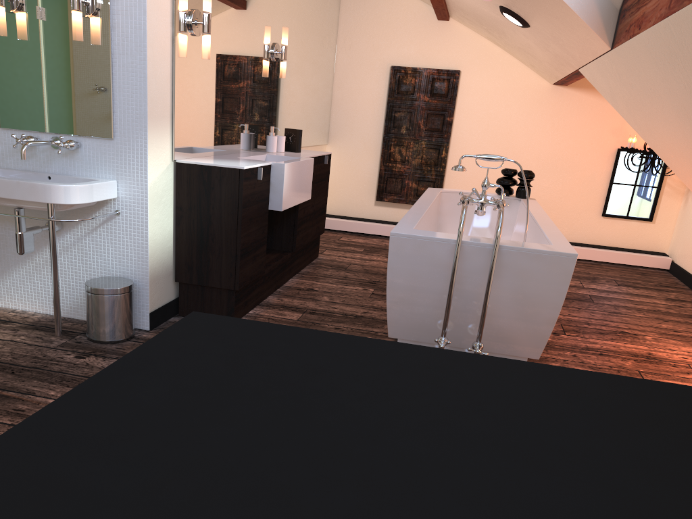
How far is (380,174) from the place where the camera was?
597 centimetres

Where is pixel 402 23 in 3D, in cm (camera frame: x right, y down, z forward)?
(53, -245, 565)

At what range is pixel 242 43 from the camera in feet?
11.9

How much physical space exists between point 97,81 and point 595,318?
319cm

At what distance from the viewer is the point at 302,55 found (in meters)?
4.80

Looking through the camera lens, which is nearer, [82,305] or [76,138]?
[76,138]

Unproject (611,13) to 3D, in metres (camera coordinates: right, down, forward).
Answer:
(1.32, -1.34, 2.98)

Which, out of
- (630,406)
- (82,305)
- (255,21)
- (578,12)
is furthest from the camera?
(255,21)

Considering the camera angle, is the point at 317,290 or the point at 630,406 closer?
the point at 630,406

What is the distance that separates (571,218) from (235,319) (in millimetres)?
5312

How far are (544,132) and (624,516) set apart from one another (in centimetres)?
551

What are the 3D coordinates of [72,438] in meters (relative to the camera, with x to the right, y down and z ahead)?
(-0.30, 0.17, 0.65)

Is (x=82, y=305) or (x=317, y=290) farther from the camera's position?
(x=317, y=290)

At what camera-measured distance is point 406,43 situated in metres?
5.68

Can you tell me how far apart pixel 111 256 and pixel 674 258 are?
4.85 m

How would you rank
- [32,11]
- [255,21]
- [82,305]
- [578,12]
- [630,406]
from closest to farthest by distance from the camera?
[630,406] → [32,11] → [578,12] → [82,305] → [255,21]

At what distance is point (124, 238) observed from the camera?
9.59 feet

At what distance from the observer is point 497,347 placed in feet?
9.39

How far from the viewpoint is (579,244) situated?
570 cm

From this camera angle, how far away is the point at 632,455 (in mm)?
716

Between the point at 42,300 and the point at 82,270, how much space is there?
0.32m

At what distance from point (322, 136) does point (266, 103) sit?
1.68m

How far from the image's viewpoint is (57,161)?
9.46ft
